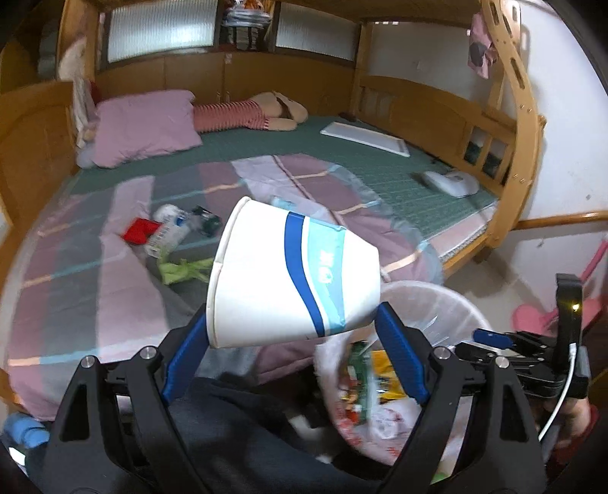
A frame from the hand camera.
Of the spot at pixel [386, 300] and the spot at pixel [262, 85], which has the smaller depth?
In the comparison between the spot at pixel [386, 300] and the spot at pixel [262, 85], the closer to the camera is the spot at pixel [386, 300].
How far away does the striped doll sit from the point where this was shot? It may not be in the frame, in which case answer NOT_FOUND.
The striped doll appears at a camera distance of 43.3 in.
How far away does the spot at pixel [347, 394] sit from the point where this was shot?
The spot at pixel [347, 394] has a depth from the camera of 12.5 in.
